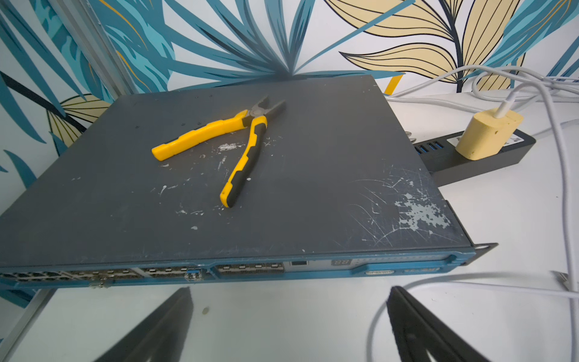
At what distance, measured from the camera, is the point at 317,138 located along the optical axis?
9.71 inches

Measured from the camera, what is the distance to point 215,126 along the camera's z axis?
25.5cm

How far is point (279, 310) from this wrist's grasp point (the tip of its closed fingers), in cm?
9.7

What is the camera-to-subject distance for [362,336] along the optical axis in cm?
15.9

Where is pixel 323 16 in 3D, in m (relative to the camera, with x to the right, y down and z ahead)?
(0.057, -0.253, 0.335)

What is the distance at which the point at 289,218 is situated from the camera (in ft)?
0.598

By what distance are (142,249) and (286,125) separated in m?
0.197

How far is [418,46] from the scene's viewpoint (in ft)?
1.214

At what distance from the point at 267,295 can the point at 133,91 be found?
0.431m

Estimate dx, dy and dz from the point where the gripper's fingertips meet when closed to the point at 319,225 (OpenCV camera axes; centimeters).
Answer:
(2.6, -1.4, 8.0)

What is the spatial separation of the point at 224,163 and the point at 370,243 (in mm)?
170

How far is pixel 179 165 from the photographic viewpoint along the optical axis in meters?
0.236

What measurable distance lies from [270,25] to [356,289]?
0.382 m

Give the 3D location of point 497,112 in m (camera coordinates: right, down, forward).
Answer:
(0.217, -0.066, 0.210)

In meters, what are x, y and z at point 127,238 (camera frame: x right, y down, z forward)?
(-0.146, 0.049, 0.182)

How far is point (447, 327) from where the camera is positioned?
0.069 m

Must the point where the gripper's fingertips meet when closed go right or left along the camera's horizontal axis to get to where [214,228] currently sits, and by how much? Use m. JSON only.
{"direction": "left", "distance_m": 0.067}

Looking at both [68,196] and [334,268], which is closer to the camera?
[334,268]

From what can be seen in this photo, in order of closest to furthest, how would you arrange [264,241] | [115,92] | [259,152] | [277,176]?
[264,241], [277,176], [259,152], [115,92]

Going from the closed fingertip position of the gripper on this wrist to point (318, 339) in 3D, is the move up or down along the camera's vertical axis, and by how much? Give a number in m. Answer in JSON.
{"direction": "down", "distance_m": 0.067}

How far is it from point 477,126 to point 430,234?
14.0 cm

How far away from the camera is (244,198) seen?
200 mm

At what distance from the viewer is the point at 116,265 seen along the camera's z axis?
0.170m

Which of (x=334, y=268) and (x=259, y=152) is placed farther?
(x=259, y=152)

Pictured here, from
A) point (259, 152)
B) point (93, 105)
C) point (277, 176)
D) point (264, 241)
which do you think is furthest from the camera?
point (93, 105)

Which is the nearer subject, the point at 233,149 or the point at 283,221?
the point at 283,221

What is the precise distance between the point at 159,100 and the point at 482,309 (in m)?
0.468
